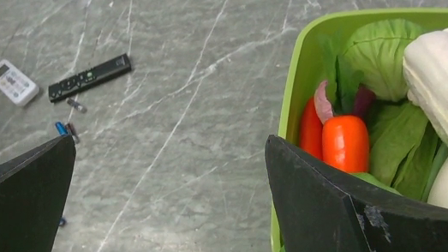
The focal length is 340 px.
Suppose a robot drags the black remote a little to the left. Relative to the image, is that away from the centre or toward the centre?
away from the centre
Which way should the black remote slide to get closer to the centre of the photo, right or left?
right
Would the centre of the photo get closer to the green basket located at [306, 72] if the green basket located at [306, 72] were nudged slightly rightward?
no
